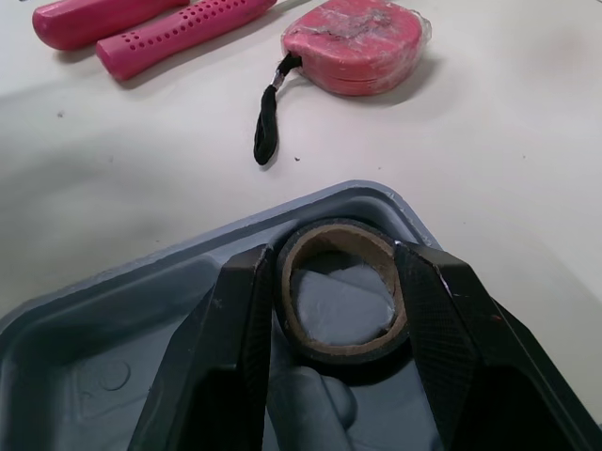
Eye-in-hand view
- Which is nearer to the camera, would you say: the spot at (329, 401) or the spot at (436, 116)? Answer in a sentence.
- In this photo, of the spot at (329, 401) and the spot at (436, 116), the one closer to the camera is the spot at (329, 401).
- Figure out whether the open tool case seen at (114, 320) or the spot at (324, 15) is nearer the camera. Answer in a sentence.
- Of the spot at (324, 15) and the open tool case seen at (114, 320), the lower depth value goes to the open tool case seen at (114, 320).
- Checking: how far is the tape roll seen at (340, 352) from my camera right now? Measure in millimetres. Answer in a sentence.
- The depth of the tape roll seen at (340, 352) is 92 millimetres.
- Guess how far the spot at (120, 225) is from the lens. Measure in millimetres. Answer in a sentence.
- From where the picture was taken, the spot at (120, 225) is about 134 millimetres away.
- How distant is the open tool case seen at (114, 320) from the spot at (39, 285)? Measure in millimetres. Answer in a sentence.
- The distance of the spot at (39, 285) from the open tool case seen at (114, 320) is about 40 millimetres.
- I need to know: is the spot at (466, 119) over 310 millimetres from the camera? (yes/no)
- no
